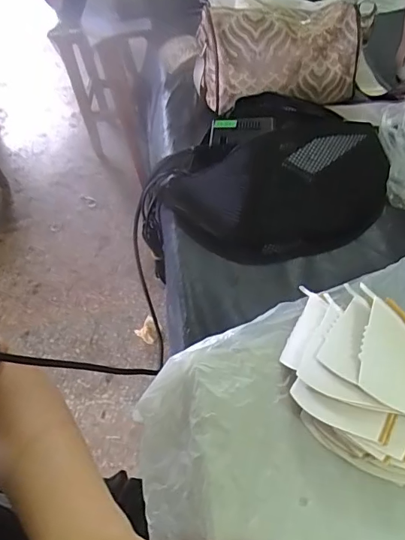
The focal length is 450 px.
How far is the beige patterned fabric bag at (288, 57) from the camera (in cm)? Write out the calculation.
Opposite edges: (195, 63), (358, 57)
Physical size ≈ 23.8 cm
Apparent size = sqrt((358 - 195)^2 + (63 - 57)^2) = 163 px
Depth = focal length * physical size / apparent size = 450 * 23.8 / 163 = 65.7 cm
